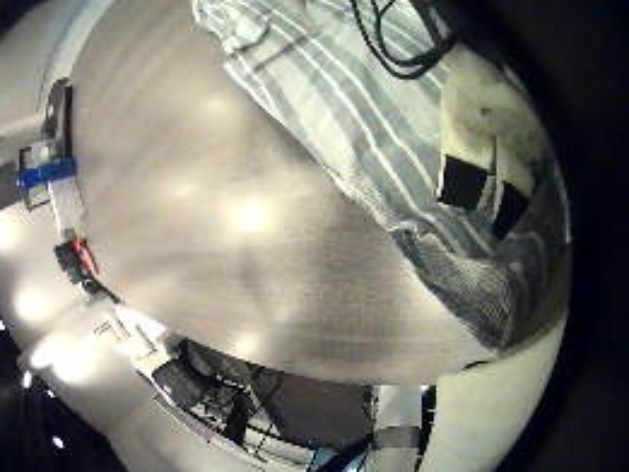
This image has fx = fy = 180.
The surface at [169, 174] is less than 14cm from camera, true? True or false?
false
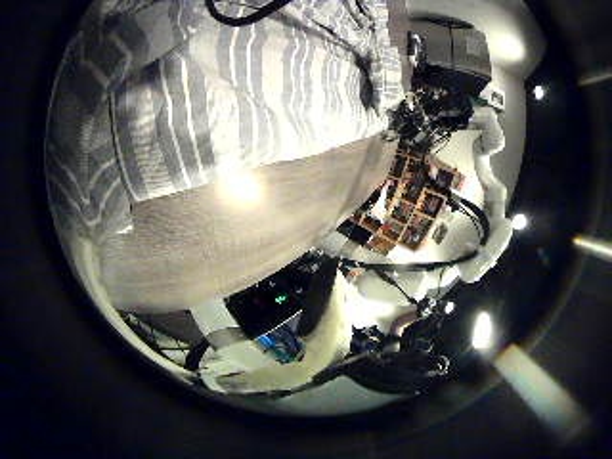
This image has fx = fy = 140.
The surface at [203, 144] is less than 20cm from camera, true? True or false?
true
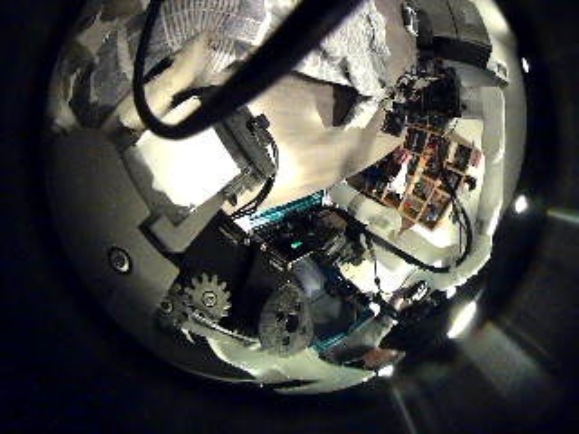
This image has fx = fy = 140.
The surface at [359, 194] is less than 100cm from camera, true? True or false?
true
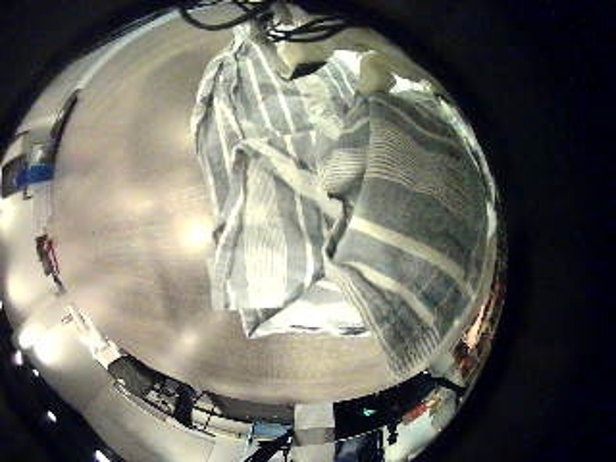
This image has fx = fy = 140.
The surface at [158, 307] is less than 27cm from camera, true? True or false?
true
